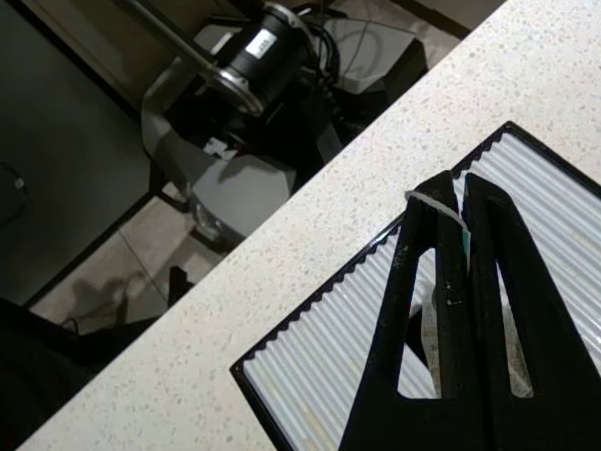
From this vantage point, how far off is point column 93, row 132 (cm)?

169.3 cm.

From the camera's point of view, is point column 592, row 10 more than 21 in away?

No.

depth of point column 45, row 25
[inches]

58.6 in.

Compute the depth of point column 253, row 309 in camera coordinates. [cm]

42.9 cm.

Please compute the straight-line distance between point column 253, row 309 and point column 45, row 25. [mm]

1267 mm.

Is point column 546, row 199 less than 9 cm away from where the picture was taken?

No.

